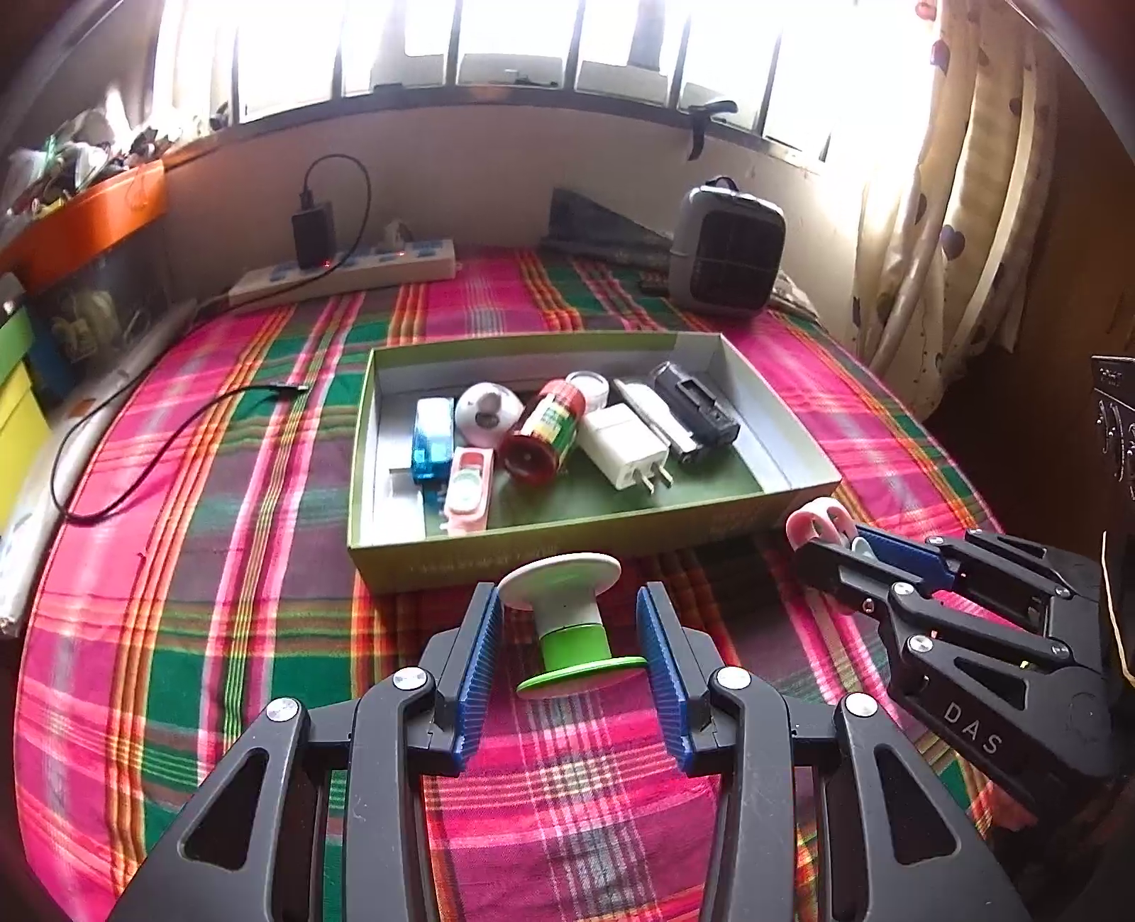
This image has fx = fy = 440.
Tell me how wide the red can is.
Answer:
0.03 m.
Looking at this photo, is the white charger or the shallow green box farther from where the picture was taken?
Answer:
The white charger.
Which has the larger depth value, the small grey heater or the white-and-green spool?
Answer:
The small grey heater.
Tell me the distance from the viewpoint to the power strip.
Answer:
0.37 m.
